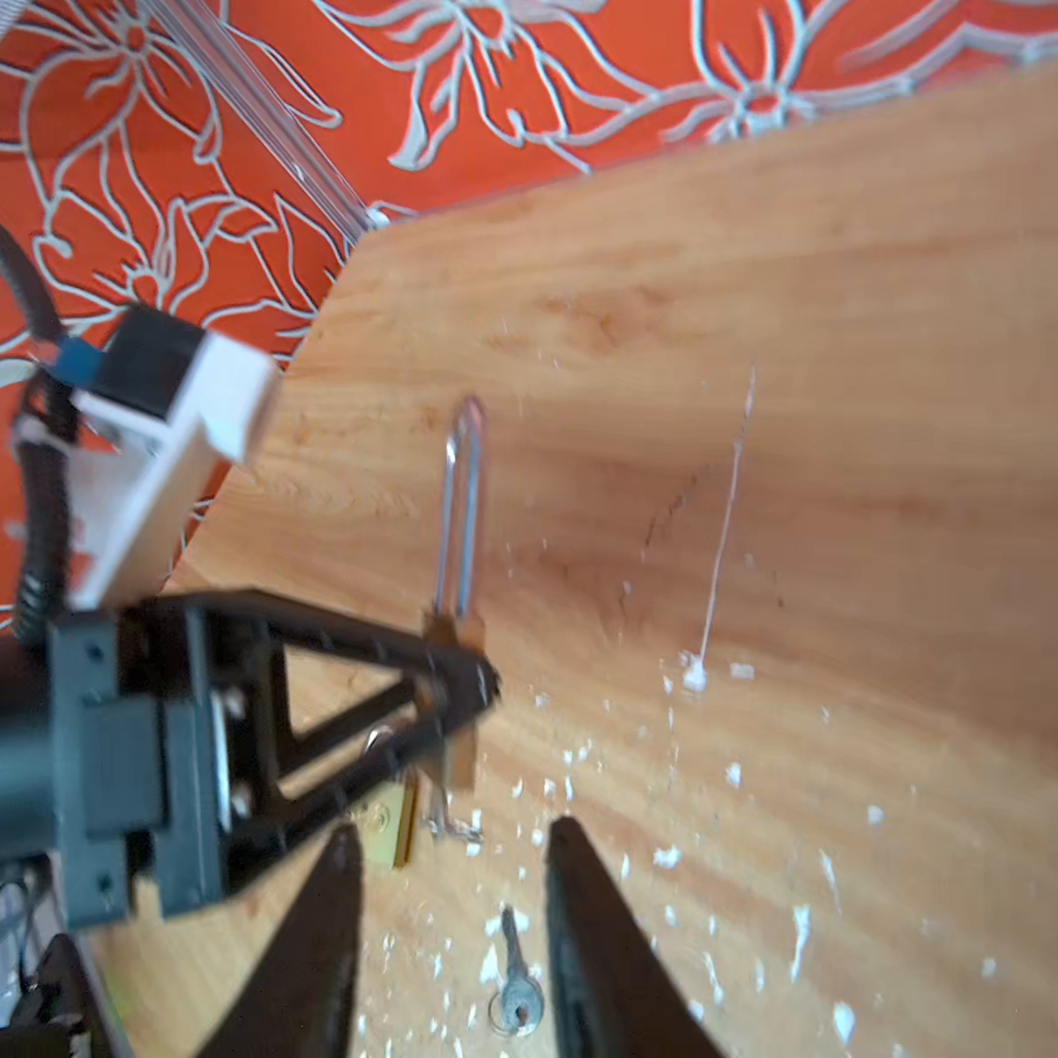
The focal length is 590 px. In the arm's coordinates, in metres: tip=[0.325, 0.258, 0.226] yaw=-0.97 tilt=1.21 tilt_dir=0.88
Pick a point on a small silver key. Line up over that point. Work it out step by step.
Small silver key: pixel (514, 1008)
Where the gripper would land: (764, 929)
Gap right in the picture ≈ -0.115 m
Gap up in the picture ≈ -0.023 m
Picture right, in the arm's axes = (cos(yaw), sin(yaw)) = (cos(-0.97), sin(-0.97)) = (0.565, -0.825)
Picture up, in the arm's axes = (-sin(yaw), cos(yaw)) = (0.825, 0.565)
Move = gap right * picture right + gap up * picture up = -0.115 * (0.565, -0.825) + (-0.023) * (0.825, 0.565) = (-0.084, 0.082) m
Target = tip + move = (0.325, 0.258) + (-0.084, 0.082) = (0.241, 0.340) m
Distance to move = sqrt((-0.084)^2 + 0.082^2) = 0.117 m
Lined up before moving (within 0.02 m)? 0.117 >= 0.02, so no
